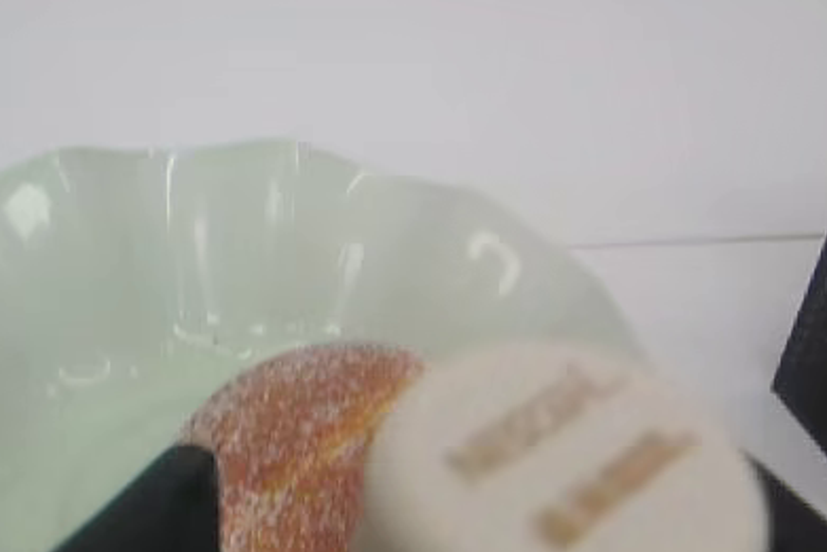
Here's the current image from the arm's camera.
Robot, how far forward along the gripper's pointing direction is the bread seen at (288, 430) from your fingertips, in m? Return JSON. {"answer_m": 0.097}
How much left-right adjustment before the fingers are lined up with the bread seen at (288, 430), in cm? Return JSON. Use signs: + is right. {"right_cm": -3.5}
